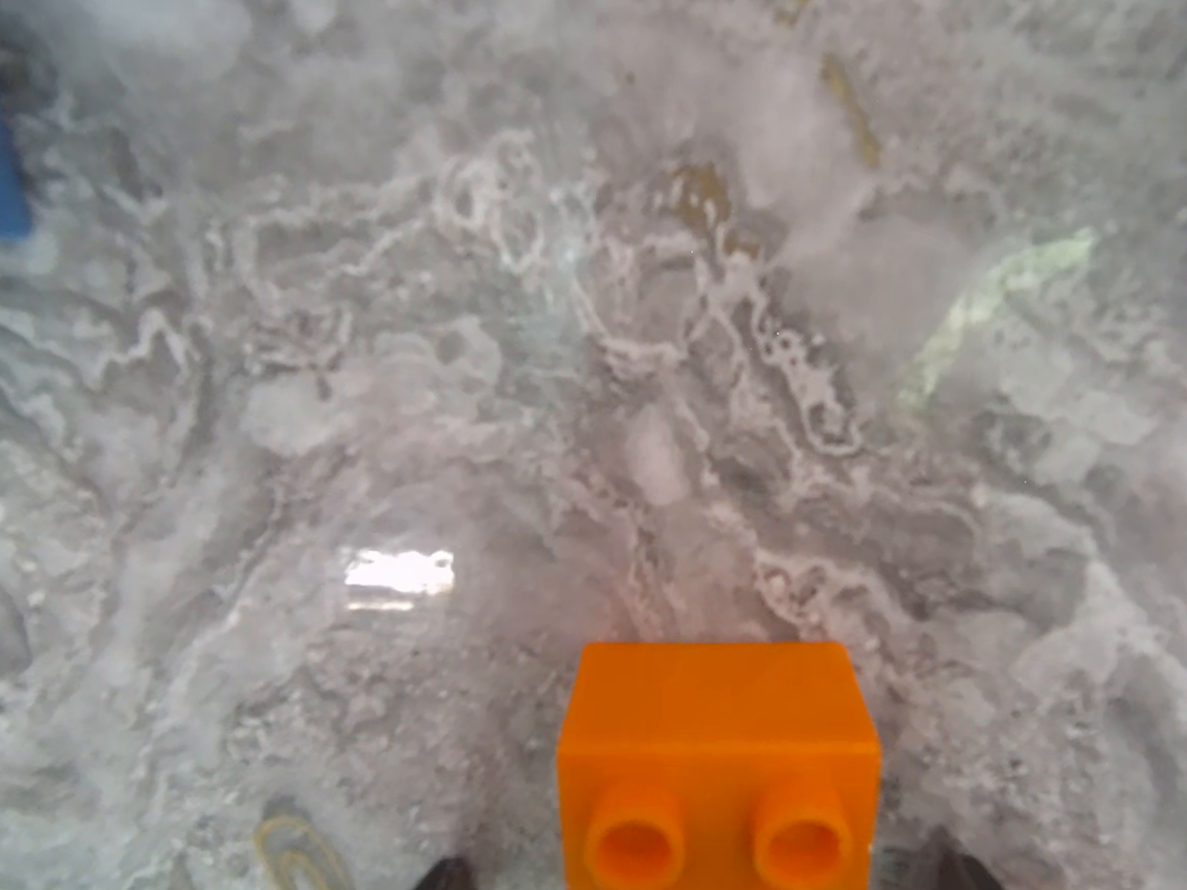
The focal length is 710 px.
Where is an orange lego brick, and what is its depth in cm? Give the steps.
Location: (715, 864)
Edge pixels: (567, 888), (868, 888)
Span in pixels = 868 − 567 = 301 px
Actual span ≈ 3.2 cm
Depth = focal length × actual span ÷ span in pixels = 710 × 3.2 ÷ 301 = 7.5 cm
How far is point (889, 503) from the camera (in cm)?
8.2
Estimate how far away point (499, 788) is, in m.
0.093
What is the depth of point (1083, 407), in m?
0.078
